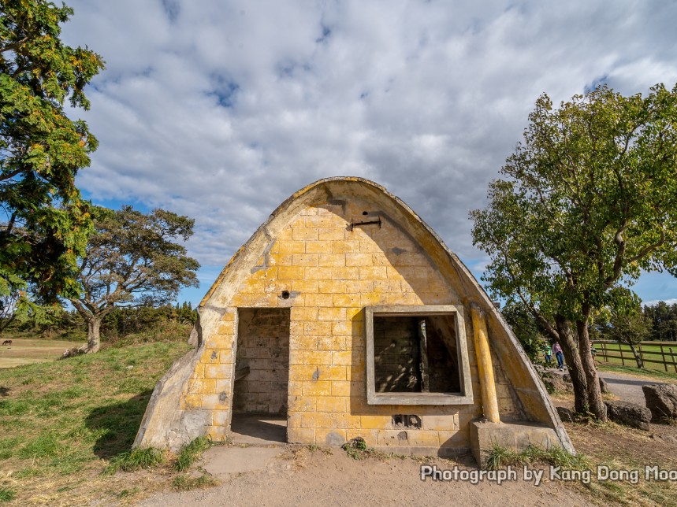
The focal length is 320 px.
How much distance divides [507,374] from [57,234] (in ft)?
30.8

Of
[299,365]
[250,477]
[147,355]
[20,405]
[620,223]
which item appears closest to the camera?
[250,477]

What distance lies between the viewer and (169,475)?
4570 mm

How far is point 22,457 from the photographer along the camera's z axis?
5.32 meters

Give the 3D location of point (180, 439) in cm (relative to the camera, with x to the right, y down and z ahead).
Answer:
(-261, 307, 525)

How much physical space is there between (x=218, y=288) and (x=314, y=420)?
2831 millimetres

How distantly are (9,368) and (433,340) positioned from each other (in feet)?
64.3

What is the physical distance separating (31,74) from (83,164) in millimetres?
2301

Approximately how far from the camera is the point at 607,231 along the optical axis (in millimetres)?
7316

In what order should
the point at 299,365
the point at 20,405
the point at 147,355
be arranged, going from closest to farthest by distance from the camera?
1. the point at 299,365
2. the point at 20,405
3. the point at 147,355

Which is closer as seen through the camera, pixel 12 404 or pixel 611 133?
pixel 611 133

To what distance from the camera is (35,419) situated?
755 centimetres

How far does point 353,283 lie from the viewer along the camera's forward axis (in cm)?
599

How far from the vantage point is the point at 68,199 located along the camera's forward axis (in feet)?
24.0

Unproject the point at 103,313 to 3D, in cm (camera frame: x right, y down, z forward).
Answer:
(-1542, 396, 2074)

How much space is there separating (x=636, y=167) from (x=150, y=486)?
31.9 ft

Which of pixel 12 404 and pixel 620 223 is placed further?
pixel 12 404

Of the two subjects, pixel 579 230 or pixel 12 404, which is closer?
pixel 579 230

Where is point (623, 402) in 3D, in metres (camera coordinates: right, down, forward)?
(6.74, 3.54, 7.90)

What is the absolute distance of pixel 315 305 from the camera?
5879 mm

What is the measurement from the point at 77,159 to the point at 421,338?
940 centimetres

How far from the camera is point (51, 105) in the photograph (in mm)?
6933

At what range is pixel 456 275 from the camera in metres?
5.91
